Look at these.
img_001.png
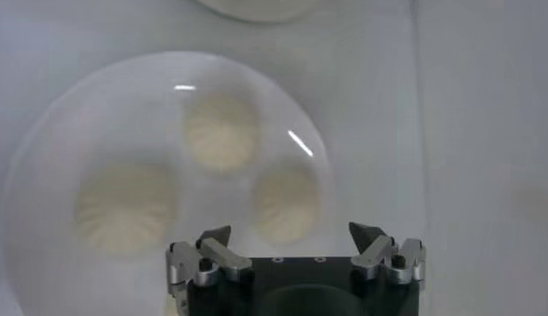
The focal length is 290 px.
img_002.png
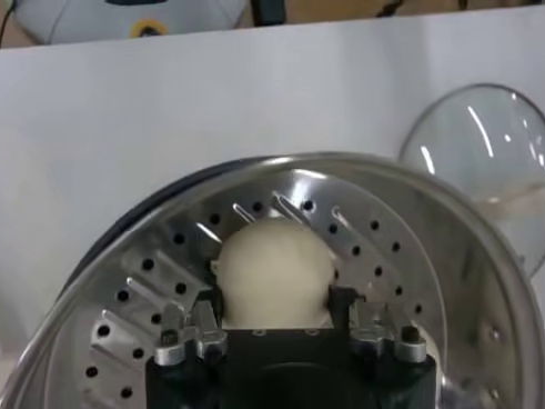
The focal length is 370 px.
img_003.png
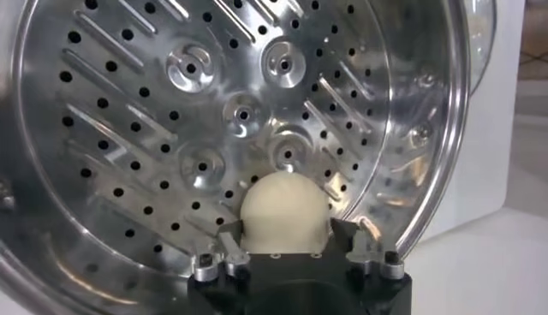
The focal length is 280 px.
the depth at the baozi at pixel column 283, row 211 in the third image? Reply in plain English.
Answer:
Maybe 23cm.
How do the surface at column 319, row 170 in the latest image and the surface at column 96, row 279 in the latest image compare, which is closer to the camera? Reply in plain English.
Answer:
Going with the surface at column 96, row 279 in the latest image.
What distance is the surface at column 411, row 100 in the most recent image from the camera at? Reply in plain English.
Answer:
It's about 24cm away.
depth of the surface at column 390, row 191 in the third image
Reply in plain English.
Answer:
26cm.
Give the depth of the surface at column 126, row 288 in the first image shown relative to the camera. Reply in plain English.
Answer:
27cm or so.
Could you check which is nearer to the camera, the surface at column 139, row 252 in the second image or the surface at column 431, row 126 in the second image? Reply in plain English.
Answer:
The nearer one is the surface at column 139, row 252 in the second image.
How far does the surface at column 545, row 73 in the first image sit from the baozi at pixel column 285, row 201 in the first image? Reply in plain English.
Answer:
33cm
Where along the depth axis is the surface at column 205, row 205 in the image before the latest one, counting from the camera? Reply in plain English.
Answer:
22cm from the camera.
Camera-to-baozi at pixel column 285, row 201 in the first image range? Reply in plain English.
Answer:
Looks like 34cm.
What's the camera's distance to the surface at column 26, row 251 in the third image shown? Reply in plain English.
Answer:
Depth: 15cm.
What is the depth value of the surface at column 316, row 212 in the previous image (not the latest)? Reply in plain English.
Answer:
25cm or so.
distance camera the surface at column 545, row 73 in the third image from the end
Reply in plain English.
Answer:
It's about 33cm away.
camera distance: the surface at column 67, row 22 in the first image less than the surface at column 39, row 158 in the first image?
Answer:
No.
